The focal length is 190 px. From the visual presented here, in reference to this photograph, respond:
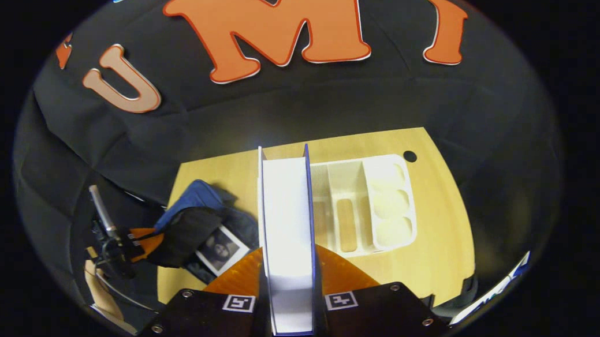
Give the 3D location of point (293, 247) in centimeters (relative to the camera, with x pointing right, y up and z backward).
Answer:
(-0.3, -6.2, -11.8)

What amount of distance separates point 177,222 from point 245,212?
0.832 feet

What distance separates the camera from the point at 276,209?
12.8 cm

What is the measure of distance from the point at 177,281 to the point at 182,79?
2.453ft

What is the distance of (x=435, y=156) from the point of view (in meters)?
0.565

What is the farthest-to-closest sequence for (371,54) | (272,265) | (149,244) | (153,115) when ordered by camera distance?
1. (153,115)
2. (371,54)
3. (149,244)
4. (272,265)

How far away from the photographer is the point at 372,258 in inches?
16.53

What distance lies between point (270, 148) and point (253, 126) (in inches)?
6.41

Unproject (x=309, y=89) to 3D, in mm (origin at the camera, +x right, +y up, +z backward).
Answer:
(26, 216, -412)

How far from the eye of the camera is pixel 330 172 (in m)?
0.432

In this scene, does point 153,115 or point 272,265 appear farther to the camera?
point 153,115

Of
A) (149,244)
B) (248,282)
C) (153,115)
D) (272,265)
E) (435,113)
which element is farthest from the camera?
(435,113)

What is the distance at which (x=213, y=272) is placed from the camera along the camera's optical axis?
1.381 ft

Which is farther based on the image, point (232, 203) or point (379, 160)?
point (232, 203)

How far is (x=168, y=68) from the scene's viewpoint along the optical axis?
281 mm

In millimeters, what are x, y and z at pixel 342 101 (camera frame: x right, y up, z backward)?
(116, 202, -464)

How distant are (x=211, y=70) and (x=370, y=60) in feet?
1.150

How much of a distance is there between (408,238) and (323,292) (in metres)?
0.348

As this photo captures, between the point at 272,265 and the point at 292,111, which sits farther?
the point at 292,111

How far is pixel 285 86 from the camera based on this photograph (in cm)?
39.9

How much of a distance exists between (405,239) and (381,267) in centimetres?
14.8

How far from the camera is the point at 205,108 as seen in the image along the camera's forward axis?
43.4 cm

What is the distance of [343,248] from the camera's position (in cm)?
45.8
